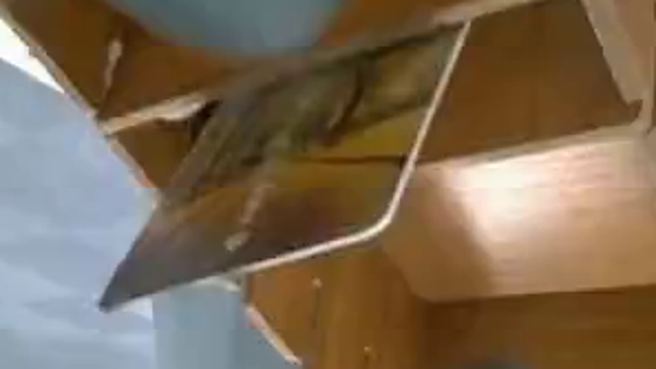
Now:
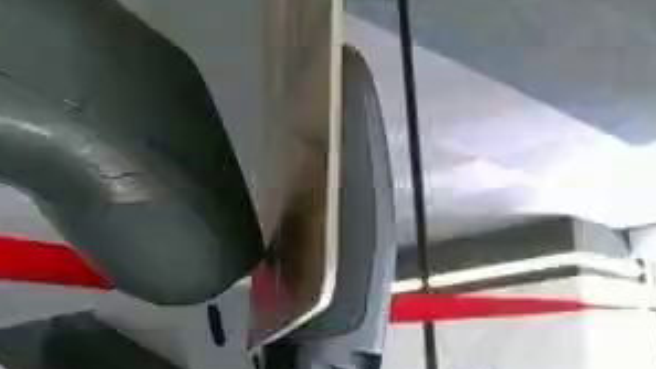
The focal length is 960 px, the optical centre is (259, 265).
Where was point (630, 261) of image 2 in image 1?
out of view
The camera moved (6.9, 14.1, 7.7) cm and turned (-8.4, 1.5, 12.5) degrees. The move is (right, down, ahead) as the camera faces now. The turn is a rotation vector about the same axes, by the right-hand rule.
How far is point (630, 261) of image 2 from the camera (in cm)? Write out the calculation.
In image 1: out of view, so can't triangulate
Depth by eye ≈ 570.4 cm
